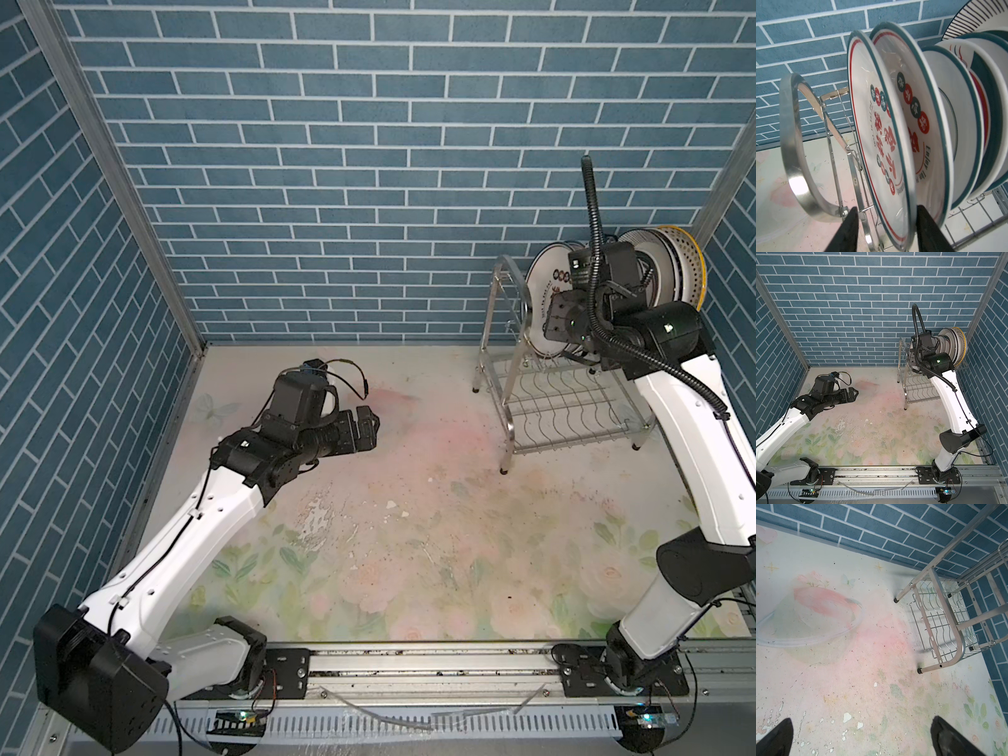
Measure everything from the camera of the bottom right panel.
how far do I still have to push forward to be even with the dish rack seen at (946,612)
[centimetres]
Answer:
Roughly 24 cm.
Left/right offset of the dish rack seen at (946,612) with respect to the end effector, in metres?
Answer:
0.19 m right to line up with the dish rack seen at (946,612).
